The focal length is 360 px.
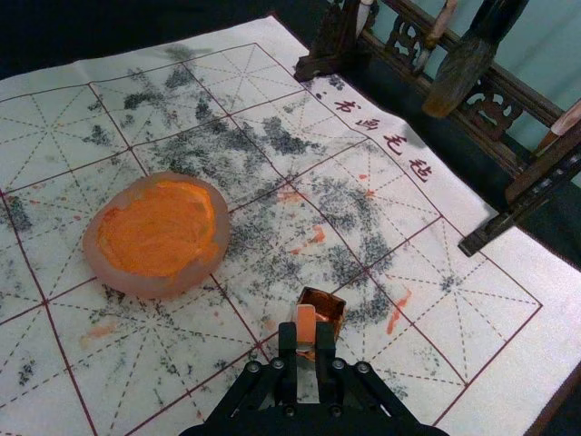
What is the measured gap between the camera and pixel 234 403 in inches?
4.51

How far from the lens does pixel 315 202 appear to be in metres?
0.299

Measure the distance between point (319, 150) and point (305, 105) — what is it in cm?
6.6

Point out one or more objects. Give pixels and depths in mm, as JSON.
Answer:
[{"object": "small orange-ended block", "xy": [306, 329], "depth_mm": 154}, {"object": "little brown holder", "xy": [327, 302], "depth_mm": 214}]

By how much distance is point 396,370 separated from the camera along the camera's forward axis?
234mm

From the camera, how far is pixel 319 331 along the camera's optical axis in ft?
0.495

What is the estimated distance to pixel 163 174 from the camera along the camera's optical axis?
0.922 feet

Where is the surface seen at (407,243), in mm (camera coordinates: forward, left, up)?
(291, -97, -21)

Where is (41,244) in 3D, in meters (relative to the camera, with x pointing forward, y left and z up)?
(0.248, 0.173, -0.019)

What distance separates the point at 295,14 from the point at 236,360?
45.1 cm

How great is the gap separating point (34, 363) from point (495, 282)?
1.059ft

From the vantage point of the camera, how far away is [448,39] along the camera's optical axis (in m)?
0.288

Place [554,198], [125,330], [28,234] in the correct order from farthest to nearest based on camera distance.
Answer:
[554,198] → [28,234] → [125,330]

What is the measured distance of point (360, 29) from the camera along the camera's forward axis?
1.156 feet

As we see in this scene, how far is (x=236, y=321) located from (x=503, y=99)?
10.19 inches

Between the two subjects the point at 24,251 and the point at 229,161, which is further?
the point at 229,161

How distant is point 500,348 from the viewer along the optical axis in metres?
0.251

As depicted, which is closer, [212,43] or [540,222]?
[540,222]
